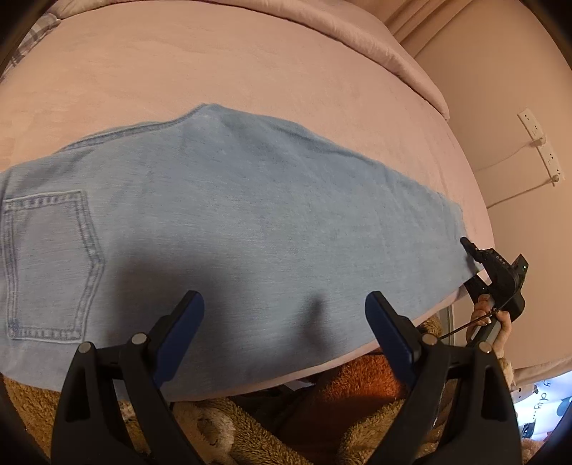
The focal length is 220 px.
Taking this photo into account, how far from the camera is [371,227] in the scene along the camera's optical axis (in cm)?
19.9

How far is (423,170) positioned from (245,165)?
1.052 ft

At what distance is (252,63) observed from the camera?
0.227 metres

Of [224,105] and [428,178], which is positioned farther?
[428,178]

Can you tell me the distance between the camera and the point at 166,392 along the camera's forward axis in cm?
9.0

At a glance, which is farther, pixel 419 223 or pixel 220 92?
pixel 419 223

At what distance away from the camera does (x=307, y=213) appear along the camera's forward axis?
17.1 cm

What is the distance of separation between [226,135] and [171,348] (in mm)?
148

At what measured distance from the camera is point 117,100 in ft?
0.435

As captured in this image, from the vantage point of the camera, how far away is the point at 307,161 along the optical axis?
0.188 m

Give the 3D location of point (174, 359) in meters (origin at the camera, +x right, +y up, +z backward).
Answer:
(-0.044, -0.050, -0.070)

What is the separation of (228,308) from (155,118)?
164 mm

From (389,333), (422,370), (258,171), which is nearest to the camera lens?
(422,370)

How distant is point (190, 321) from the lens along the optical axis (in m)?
0.089

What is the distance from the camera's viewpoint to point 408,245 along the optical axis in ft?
0.715

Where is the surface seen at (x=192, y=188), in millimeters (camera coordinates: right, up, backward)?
(-62, 31, -137)

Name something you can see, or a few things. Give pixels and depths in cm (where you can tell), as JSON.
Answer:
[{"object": "pink bed", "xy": [214, 64], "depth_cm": 19.8}, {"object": "brown fluffy robe", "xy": [357, 411]}, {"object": "power strip", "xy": [543, 153]}]

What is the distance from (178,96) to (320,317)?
0.749 ft
